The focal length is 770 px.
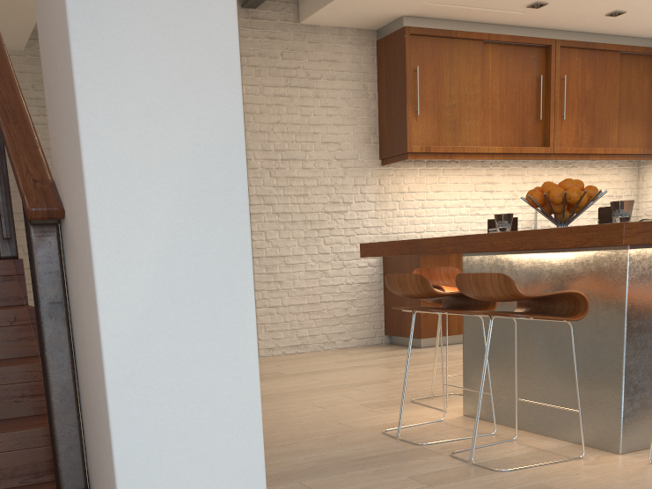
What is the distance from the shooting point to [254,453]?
2179 millimetres

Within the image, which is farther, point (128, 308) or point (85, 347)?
point (85, 347)

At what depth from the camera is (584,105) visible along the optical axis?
8.10 meters

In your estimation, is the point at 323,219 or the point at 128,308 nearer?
the point at 128,308

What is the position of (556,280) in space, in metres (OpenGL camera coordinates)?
(1.00, -0.16, -3.45)

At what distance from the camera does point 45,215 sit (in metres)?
2.25

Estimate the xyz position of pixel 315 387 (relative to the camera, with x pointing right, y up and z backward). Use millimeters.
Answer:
(-67, -946, -5112)

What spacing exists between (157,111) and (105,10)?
26cm

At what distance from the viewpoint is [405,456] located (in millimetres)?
3205

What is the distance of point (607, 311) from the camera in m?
3.20

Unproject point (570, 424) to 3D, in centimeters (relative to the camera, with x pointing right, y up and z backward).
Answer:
(108, -78, -335)

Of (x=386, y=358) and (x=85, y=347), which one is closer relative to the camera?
(x=85, y=347)

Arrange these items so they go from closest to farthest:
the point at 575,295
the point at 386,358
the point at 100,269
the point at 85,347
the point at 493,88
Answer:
the point at 100,269 < the point at 85,347 < the point at 575,295 < the point at 386,358 < the point at 493,88

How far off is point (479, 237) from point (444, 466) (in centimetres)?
95

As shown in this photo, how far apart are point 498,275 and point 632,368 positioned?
71cm

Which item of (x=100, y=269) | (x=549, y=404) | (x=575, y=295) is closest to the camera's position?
(x=100, y=269)

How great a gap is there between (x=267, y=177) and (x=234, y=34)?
4.74 m

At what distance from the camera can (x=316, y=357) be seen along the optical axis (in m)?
6.70

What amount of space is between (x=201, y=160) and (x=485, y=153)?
18.6ft

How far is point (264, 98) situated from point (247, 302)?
497cm

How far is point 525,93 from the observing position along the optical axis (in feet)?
25.6

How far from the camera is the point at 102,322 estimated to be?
6.54 feet

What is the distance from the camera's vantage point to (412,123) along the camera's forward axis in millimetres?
7149
